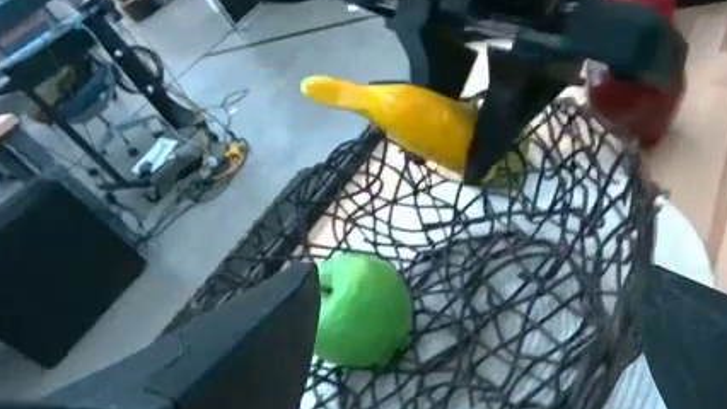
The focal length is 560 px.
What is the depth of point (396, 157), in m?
0.628
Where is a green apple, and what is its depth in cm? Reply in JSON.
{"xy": [364, 328], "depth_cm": 36.9}
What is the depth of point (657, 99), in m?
0.431
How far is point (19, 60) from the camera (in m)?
2.723
